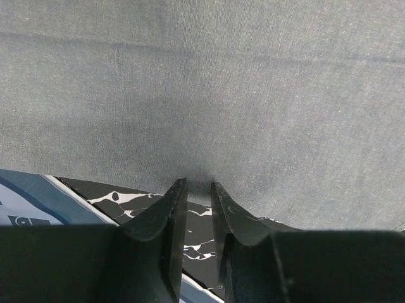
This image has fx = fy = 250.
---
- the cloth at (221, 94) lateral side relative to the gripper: Right.
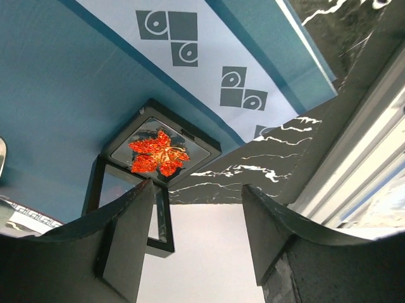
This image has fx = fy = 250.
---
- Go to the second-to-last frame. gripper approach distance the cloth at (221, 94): 2 centimetres.
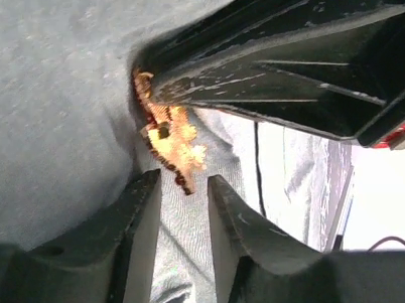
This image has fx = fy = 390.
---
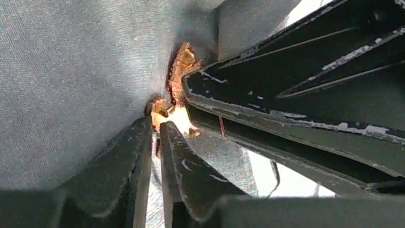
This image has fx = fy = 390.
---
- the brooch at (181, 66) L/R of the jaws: Right.
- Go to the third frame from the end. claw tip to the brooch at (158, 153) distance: 5 centimetres.
